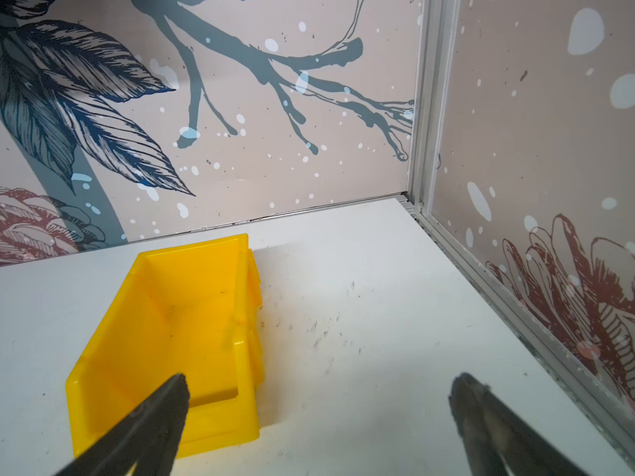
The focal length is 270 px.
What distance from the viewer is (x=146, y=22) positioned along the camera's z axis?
0.366 metres

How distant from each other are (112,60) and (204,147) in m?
0.155

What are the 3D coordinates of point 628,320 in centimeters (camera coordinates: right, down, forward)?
(27.2, 6.7, 22.9)

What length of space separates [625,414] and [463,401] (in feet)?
0.977

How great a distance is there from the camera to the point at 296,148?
0.478m

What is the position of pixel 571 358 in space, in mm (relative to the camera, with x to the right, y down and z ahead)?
(273, 121, 284)

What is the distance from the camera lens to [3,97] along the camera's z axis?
0.383 m

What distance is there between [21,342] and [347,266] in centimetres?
39.8

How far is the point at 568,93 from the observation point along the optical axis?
0.791 feet

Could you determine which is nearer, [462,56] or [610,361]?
[610,361]

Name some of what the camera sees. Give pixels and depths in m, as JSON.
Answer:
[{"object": "bin", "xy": [171, 313], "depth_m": 0.315}]

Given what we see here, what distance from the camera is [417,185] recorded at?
52.0 centimetres

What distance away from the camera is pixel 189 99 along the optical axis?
42.0cm

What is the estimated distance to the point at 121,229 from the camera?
0.498 metres

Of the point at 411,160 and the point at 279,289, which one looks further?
the point at 411,160

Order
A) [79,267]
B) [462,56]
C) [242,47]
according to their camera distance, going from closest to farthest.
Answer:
1. [462,56]
2. [242,47]
3. [79,267]

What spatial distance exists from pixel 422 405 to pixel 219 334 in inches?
8.23

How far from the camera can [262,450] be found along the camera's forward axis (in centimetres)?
21.0
